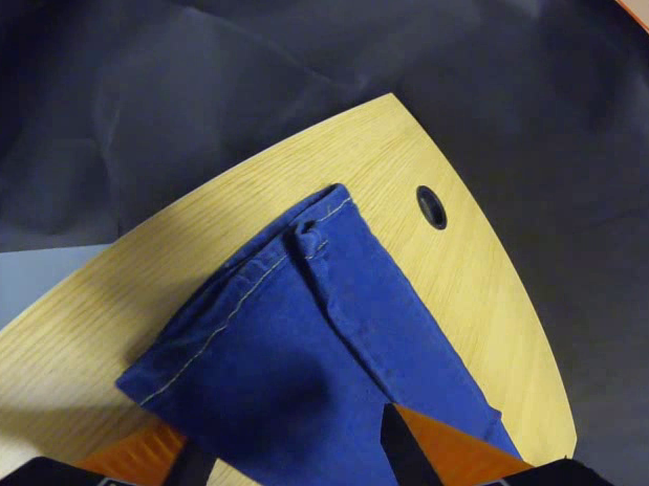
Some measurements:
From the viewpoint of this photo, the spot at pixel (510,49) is 285mm away.
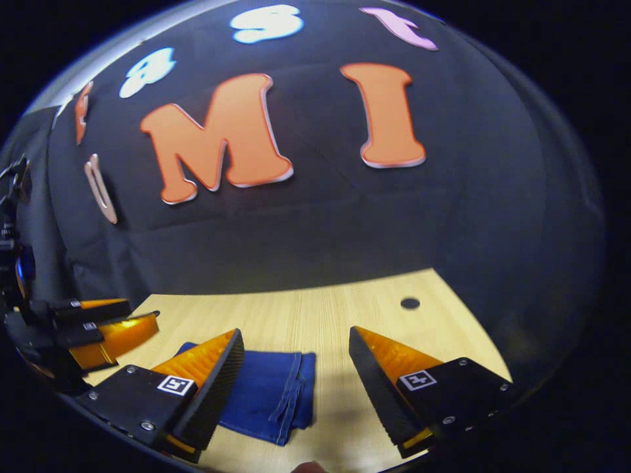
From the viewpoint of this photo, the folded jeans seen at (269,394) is 276mm away.
